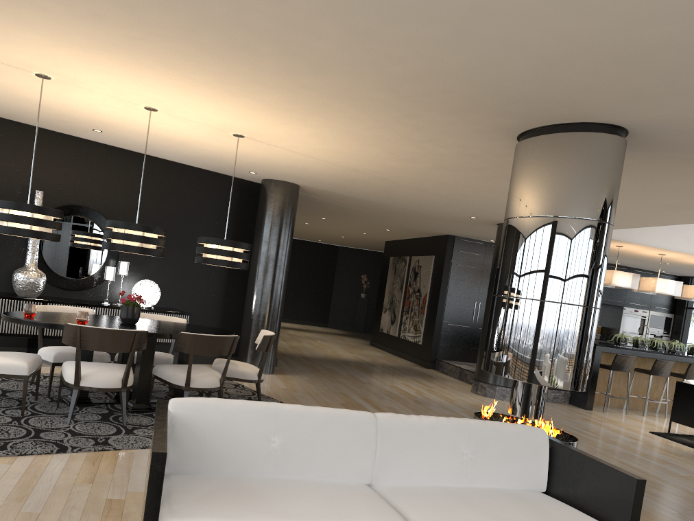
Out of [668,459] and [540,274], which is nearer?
[540,274]

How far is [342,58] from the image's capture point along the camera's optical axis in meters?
3.77

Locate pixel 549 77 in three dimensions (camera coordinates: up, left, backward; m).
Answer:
(1.04, -1.16, -3.59)

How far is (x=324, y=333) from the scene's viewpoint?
1749cm

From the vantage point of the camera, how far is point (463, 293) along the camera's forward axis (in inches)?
484

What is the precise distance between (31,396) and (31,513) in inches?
103

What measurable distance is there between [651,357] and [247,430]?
905 cm

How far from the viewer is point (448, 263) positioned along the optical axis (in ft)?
40.1

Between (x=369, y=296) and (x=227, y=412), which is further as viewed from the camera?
(x=369, y=296)

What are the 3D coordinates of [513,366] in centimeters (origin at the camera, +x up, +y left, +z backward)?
(-77, -121, -435)

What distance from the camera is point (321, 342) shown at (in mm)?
14439

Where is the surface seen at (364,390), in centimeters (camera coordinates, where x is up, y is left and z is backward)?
(-182, -25, -836)

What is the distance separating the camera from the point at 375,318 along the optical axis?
15.6 metres

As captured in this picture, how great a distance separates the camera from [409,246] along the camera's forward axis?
14.1 meters

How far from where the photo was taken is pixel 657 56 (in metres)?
3.13

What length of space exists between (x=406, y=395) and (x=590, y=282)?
4.69m

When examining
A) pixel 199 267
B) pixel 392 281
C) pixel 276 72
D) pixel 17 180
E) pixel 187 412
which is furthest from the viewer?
pixel 392 281

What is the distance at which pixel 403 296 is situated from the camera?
13999mm

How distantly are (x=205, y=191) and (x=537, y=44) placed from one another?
20.2 feet

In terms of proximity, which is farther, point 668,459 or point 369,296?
point 369,296

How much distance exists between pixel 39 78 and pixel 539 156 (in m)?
4.08

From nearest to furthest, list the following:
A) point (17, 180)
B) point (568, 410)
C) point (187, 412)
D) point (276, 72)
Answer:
point (187, 412)
point (276, 72)
point (17, 180)
point (568, 410)

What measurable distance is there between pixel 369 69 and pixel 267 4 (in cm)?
88
